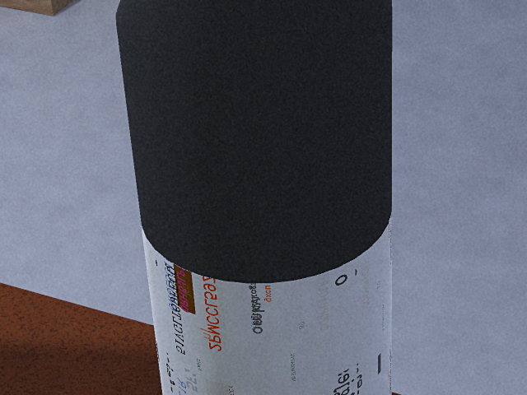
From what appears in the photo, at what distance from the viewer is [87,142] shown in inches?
79.23

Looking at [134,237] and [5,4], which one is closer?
[134,237]

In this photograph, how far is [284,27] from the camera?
39.4 cm

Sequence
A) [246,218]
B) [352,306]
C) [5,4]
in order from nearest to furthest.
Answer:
1. [246,218]
2. [352,306]
3. [5,4]

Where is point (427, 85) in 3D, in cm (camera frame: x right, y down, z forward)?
(25.4, -17.3, 209.8)

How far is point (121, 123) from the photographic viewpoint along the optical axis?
2.054 metres

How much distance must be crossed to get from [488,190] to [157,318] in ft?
4.656

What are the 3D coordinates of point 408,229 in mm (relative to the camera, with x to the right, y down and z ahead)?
(192, 42, 1792)

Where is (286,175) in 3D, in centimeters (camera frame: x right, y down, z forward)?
(0.7, -0.7, 41.6)

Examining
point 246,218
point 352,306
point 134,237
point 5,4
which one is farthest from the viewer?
point 5,4

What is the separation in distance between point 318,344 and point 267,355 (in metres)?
0.018

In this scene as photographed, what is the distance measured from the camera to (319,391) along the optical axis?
470 mm

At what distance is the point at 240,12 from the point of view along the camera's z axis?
39.3cm

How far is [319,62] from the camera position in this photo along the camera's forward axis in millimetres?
398

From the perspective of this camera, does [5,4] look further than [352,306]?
Yes

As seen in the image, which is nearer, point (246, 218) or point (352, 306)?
point (246, 218)

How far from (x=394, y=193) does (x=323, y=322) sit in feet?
4.653

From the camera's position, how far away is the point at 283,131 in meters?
0.407

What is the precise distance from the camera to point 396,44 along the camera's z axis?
2.213 metres

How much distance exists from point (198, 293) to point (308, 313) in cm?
3.7

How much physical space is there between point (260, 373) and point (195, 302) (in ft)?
0.111

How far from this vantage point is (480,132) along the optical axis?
197.9 centimetres

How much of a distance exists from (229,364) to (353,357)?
4.4cm
